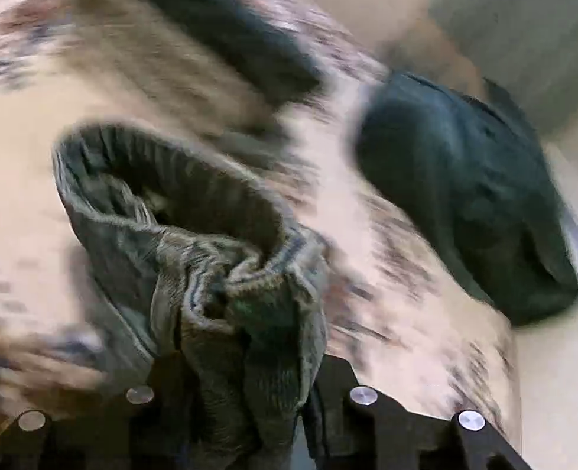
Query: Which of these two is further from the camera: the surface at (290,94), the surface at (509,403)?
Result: the surface at (509,403)
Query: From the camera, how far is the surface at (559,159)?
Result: 1364 mm
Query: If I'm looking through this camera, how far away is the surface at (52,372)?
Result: 228 mm
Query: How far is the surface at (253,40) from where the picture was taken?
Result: 350 mm
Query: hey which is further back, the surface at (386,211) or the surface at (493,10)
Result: the surface at (493,10)
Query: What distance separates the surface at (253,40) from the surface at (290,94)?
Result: 78 mm
